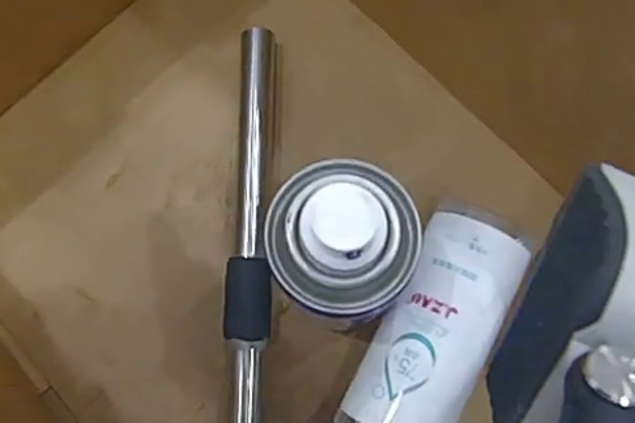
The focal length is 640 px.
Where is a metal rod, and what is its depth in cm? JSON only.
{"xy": [251, 192], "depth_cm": 27.2}
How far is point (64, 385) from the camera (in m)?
0.265
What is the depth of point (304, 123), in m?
0.287
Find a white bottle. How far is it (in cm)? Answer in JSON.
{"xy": [419, 339], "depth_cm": 21.9}
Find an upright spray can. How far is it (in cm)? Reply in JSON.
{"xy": [342, 241], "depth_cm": 17.0}
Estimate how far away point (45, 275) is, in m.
0.279
